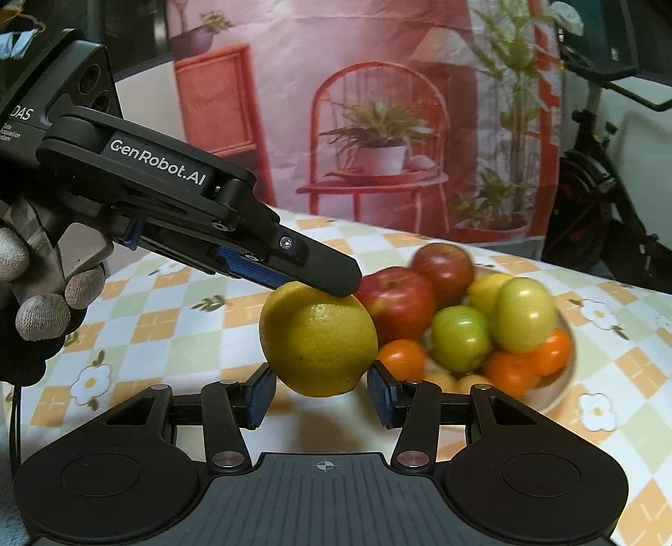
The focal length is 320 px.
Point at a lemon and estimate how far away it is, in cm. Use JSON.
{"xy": [318, 340], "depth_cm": 12.0}
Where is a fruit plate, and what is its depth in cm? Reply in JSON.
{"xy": [549, 391], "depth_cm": 16.7}
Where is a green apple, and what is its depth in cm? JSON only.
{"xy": [460, 336], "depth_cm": 19.1}
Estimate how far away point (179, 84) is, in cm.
61.6
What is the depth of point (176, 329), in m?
0.299
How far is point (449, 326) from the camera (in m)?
0.199
